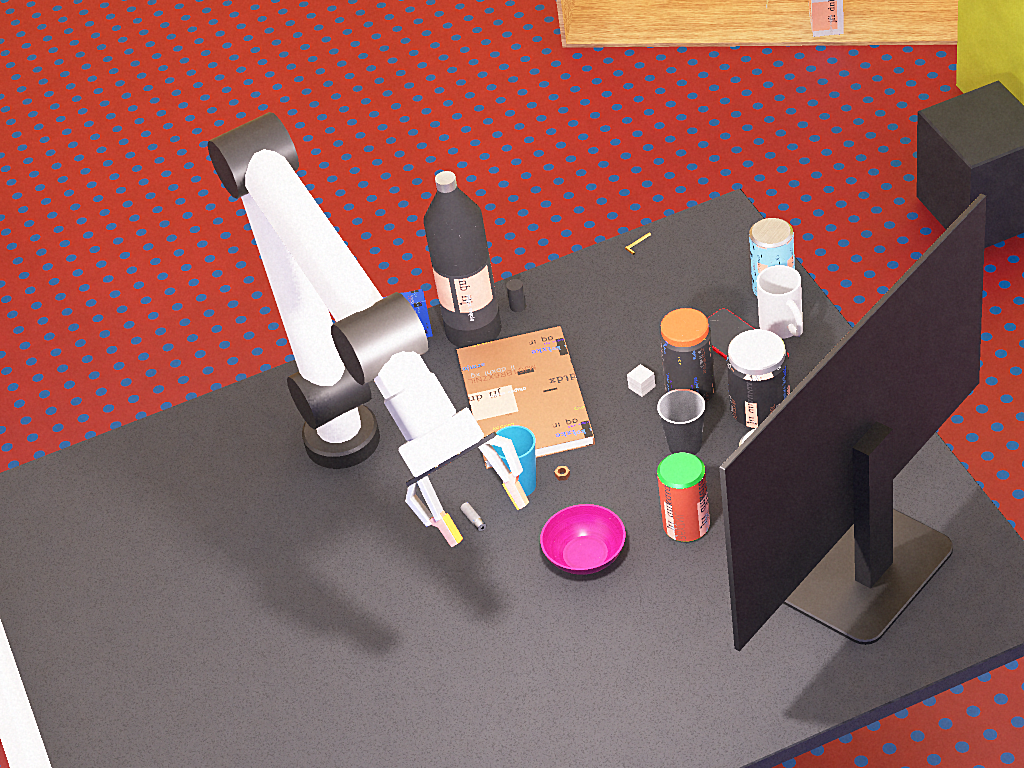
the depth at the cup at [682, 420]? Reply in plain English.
Maybe 3.33 m.
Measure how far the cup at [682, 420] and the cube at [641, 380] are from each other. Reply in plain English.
It's about 0.10 m.
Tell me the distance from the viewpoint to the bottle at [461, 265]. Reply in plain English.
The camera is 3.40 m from the bottle at [461, 265].
